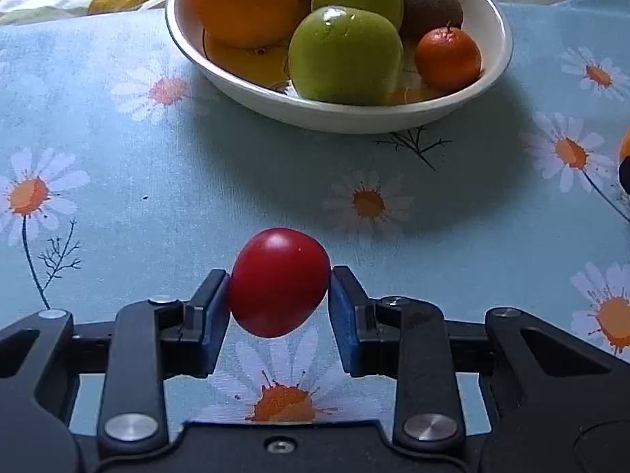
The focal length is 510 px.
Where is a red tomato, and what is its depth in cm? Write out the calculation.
Position in the image: (279, 282)
Edge pixels: (252, 334), (302, 232)
Size in pixels = √((302 - 252)² + (334 - 232)²) = 114 px
Actual size ≈ 3.3 cm
Depth = focal length · actual size / size in pixels = 510 · 3.3 / 114 = 14.8 cm
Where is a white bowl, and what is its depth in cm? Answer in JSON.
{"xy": [497, 35], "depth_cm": 26.6}
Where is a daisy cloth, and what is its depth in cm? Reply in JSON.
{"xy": [126, 158], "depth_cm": 23.8}
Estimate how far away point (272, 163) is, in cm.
23.8
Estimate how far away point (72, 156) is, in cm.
23.7
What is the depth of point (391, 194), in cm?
22.7
